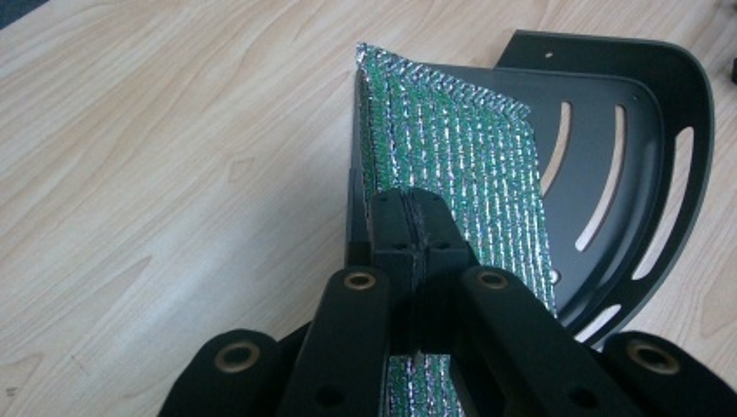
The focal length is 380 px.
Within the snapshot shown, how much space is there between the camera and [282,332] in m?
0.21

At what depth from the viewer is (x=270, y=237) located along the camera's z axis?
229 millimetres

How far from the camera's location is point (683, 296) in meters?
0.24

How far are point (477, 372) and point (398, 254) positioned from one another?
2.7 centimetres

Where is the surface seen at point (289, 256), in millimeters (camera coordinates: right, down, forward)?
(-48, 28, 227)

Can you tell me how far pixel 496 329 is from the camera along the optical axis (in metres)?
0.06

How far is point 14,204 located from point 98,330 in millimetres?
95

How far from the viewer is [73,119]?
242mm

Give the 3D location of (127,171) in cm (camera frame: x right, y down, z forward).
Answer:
(-15.1, -2.4, 23.5)

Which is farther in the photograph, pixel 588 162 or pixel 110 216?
pixel 588 162

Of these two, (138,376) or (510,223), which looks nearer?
(510,223)

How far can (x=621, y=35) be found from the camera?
0.29 meters

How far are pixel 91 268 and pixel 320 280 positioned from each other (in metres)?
0.13

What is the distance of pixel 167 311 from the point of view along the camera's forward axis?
8.39 inches

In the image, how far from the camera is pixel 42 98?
0.803ft

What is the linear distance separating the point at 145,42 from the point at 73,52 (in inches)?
1.83

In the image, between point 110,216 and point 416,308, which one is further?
point 110,216

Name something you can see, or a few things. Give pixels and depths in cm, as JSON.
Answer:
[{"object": "tray", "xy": [645, 157], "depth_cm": 26.1}, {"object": "pouch", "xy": [461, 174], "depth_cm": 15.3}]
